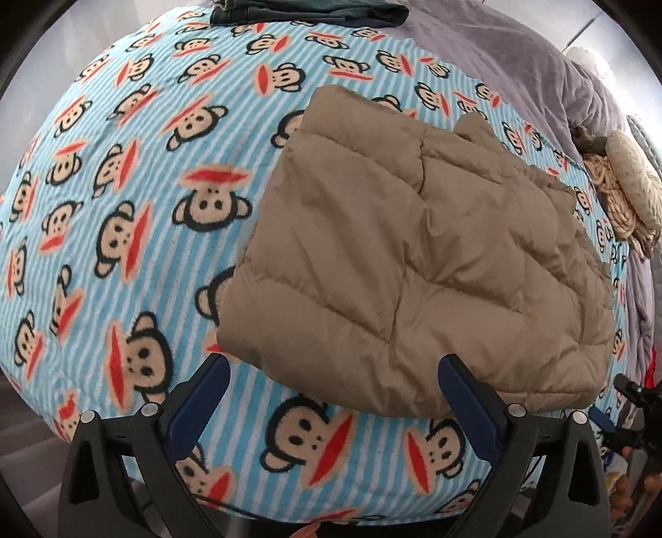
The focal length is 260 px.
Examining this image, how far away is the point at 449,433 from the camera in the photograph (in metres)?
0.20

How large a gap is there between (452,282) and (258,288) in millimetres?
133

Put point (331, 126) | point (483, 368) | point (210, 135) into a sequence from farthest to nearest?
point (210, 135) → point (331, 126) → point (483, 368)

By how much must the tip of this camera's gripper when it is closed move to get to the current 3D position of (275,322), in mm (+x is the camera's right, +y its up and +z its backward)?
(-34, 11, -17)

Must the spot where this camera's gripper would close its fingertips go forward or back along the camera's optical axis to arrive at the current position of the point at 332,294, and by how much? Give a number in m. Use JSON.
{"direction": "forward", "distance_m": 0.027}

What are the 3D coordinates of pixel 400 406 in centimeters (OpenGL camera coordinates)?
(4.5, -8.2, -15.2)

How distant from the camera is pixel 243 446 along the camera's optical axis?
0.535ft

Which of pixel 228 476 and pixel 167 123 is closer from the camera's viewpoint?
pixel 228 476

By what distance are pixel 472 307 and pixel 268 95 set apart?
0.31 meters

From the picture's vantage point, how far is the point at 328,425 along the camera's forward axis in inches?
7.24

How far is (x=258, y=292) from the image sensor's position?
0.496 feet

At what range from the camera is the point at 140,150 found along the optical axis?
0.663 feet

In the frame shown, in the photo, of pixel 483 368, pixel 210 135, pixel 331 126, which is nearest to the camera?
pixel 483 368

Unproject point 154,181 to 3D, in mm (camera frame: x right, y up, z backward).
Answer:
(-182, 103, -199)

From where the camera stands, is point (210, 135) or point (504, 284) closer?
point (504, 284)

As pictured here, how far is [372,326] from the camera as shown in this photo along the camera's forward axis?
15.7 cm

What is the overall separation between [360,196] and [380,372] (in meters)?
0.12

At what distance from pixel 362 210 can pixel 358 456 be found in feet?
0.63

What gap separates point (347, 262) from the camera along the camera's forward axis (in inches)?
6.35

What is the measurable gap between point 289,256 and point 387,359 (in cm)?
9.0

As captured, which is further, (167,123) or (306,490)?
(167,123)

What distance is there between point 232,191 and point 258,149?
0.178ft

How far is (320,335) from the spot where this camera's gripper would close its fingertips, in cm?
2.1

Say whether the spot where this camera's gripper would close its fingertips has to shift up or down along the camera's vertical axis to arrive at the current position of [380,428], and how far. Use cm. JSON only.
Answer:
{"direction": "down", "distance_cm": 9.0}

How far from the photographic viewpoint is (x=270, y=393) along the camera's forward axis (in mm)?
186

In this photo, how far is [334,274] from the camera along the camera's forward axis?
0.16m

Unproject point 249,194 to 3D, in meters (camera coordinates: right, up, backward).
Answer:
(-0.078, 0.082, -0.220)
